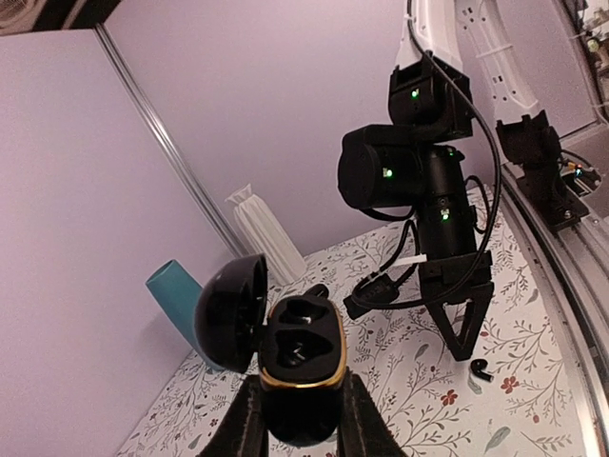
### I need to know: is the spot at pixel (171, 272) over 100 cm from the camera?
No.

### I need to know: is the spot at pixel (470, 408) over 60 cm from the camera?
No.

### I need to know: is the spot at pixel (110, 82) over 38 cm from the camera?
Yes.

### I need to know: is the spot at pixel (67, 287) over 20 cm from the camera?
Yes.

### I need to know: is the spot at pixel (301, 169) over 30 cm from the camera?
Yes.

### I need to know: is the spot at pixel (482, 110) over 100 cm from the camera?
No.

